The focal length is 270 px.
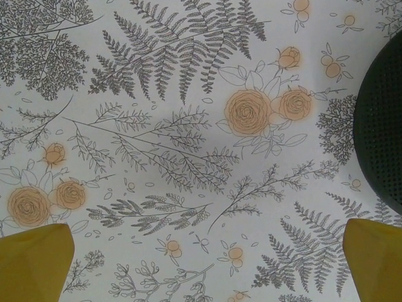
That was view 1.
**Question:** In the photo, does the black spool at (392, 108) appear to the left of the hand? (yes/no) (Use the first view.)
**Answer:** No.

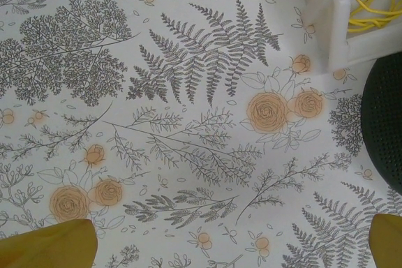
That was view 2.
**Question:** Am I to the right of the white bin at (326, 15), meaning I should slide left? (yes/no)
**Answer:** No.

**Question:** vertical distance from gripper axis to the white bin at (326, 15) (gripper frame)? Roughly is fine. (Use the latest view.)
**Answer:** 6 cm up.

